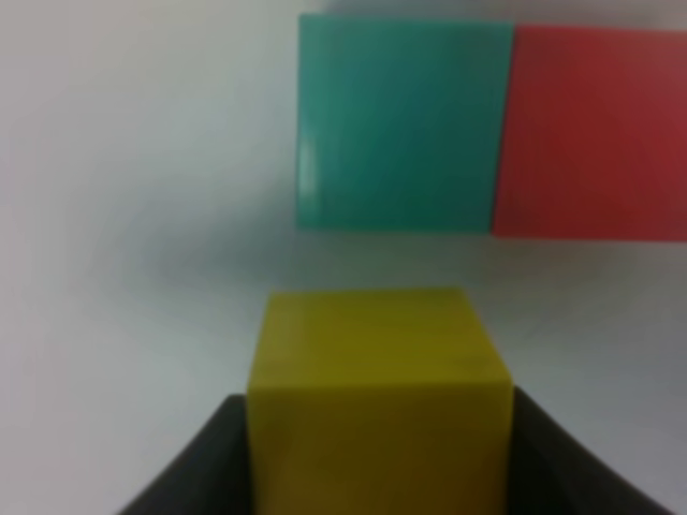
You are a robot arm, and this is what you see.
Question: Next: the spot at pixel (56, 123) or the spot at pixel (425, 73), which is closer to the camera? Use a full sentence.
Answer: Weighing the spot at pixel (56, 123) against the spot at pixel (425, 73) for camera distance, the nearer is the spot at pixel (425, 73).

Question: Is the spot at pixel (111, 117) in front of the spot at pixel (612, 409), as seen from the camera? Answer yes or no.
Answer: No

Question: Could you check if the spot at pixel (452, 268) is closer to the camera than 30 cm? Answer yes or no.
Answer: Yes

Question: What's the distance from my viewpoint to the spot at pixel (576, 373) in centimeters? Use a full sentence.
Answer: As far as I can tell, the spot at pixel (576, 373) is 18.3 cm from the camera.

